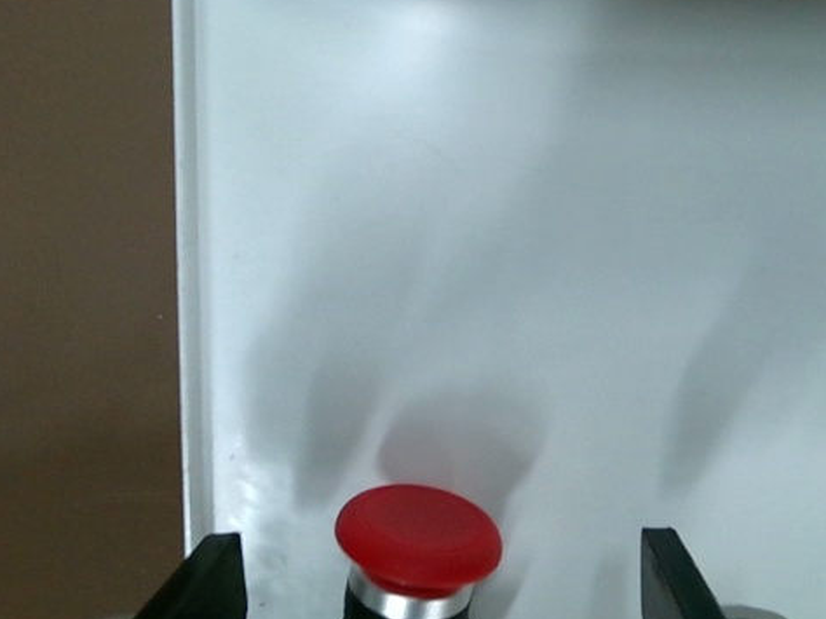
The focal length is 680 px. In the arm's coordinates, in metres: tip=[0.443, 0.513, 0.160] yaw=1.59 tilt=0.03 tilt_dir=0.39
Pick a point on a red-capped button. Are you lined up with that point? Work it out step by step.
Red-capped button: at (420, 536)
Going straight down, the gripper lands at: (451, 440)
Error right in the picture ~ -0.008 m
Error up in the picture ~ -0.017 m
Picture right, in the arm's axes = (cos(yaw), sin(yaw)) = (cos(1.59), sin(1.59)) = (-0.019, 1.000)
Picture up, in the arm's axes = (-sin(yaw), cos(yaw)) = (-1.000, -0.019)
Move = error right * picture right + error up * picture up = -0.008 * (-0.019, 1.000) + (-0.017) * (-1.000, -0.019) = (0.017, -0.008) m
Goal = tip + move = (0.443, 0.513) + (0.017, -0.008) = (0.460, 0.505) m
Distance to move = sqrt(0.017**2 + (-0.008)**2) = 0.019 m
Lined up (within 0.02 m)? 0.019 < 0.02, so yes
